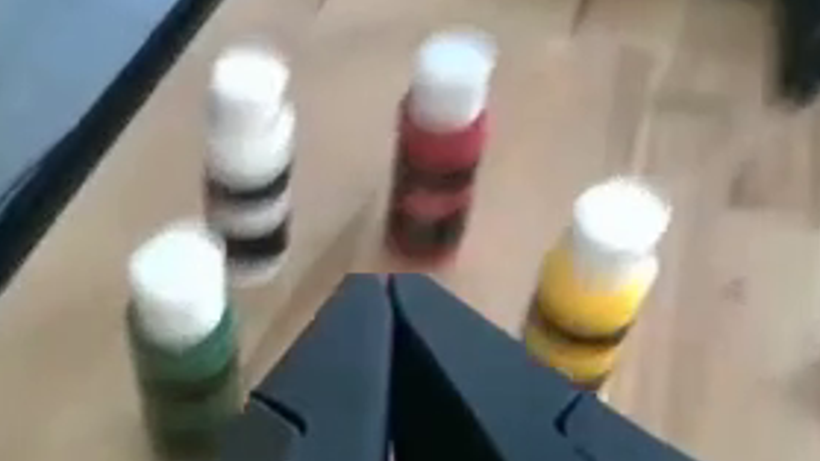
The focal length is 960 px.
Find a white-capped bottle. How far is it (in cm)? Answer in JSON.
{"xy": [248, 98], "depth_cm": 32.2}
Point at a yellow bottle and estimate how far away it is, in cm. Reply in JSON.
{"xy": [601, 262], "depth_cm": 28.5}
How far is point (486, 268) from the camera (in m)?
0.395
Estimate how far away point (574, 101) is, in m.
0.471
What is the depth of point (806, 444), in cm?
34.1
